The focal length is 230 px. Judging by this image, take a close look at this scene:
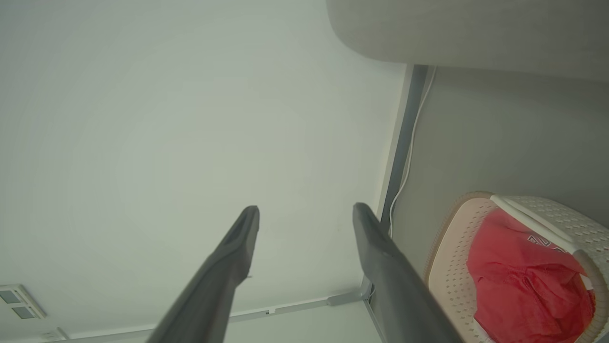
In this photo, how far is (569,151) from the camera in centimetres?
35.9

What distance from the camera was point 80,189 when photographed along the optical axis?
63.1 centimetres

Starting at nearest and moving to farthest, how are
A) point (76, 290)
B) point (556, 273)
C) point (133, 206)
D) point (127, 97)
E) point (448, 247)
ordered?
1. point (556, 273)
2. point (448, 247)
3. point (127, 97)
4. point (133, 206)
5. point (76, 290)

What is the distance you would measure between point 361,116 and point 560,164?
457 mm

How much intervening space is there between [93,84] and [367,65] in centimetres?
67.9

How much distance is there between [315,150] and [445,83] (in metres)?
0.39

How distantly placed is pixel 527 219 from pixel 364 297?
34.59 inches

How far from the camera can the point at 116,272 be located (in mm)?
778

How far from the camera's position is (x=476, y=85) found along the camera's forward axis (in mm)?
519

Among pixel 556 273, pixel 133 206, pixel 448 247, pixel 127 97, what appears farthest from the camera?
pixel 133 206

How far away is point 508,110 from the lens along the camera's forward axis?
1.484 ft

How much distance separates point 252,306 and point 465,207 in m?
0.89

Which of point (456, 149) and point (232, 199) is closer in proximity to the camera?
point (456, 149)

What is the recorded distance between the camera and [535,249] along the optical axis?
1.123ft

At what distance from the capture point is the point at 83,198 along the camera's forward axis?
644 millimetres

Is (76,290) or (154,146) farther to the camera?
(76,290)

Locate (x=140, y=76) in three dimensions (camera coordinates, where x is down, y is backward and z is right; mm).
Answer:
(-264, -542, -385)

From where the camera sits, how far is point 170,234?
2.473 feet

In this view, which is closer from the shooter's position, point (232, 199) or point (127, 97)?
point (127, 97)

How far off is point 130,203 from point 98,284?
36.6cm

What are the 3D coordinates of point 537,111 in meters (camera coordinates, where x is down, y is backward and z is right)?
(-0.137, -0.401, 0.413)

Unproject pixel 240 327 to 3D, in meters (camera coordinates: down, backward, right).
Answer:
(0.569, -0.954, -0.265)

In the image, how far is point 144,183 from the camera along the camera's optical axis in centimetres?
66.2
